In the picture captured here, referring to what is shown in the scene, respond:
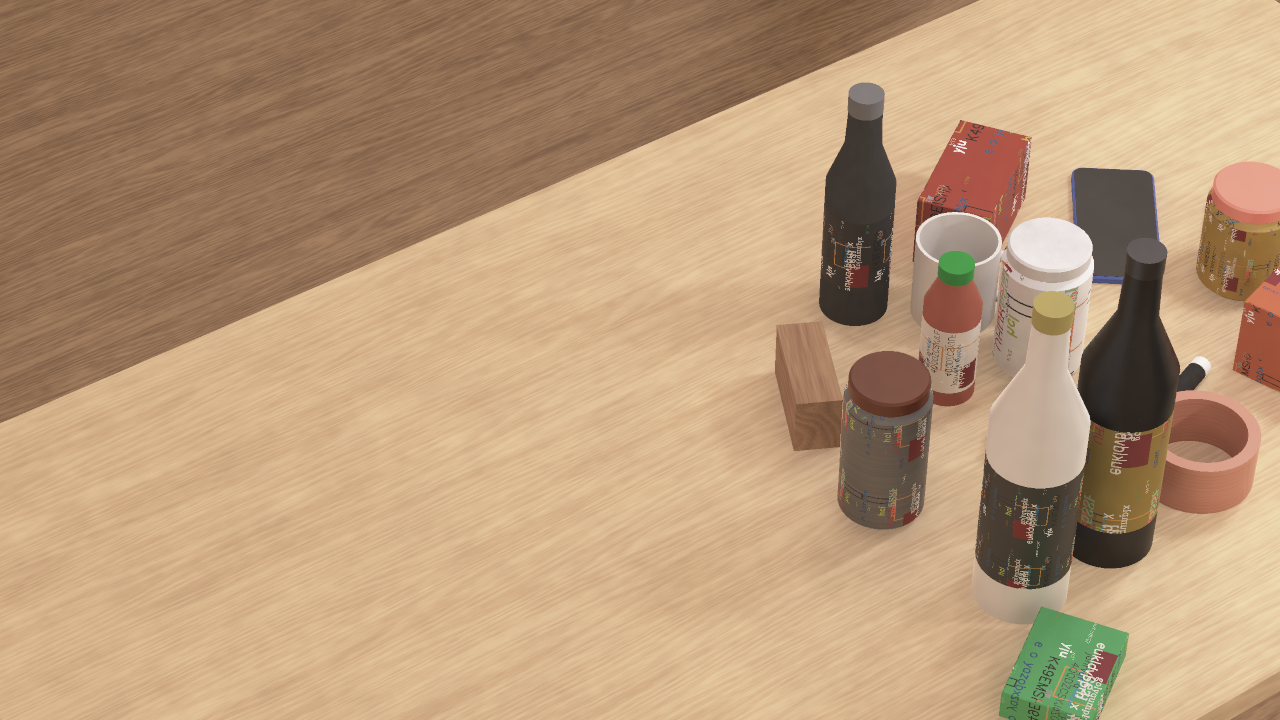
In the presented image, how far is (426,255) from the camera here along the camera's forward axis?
2773 millimetres

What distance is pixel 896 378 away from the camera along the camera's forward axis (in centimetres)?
244.6

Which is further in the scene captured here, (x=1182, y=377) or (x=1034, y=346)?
(x=1182, y=377)

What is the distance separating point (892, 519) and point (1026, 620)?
0.141 m

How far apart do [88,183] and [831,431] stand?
64.41 inches

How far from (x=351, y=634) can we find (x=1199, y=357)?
766mm

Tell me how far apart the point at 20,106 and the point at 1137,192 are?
1772mm

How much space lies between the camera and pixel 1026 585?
241.4 cm

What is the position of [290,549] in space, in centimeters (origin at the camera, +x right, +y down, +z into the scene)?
(-28.1, 15.3, 250.3)

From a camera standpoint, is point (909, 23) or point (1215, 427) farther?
point (909, 23)

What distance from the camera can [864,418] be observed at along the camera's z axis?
244.0cm

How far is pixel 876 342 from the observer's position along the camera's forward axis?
2.688 m

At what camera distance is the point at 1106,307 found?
2.723 meters

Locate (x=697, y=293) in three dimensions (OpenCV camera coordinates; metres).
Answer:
(0.051, -0.058, 2.736)

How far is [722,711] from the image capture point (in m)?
2.376

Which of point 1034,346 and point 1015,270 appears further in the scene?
point 1015,270

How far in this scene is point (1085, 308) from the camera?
8.558ft
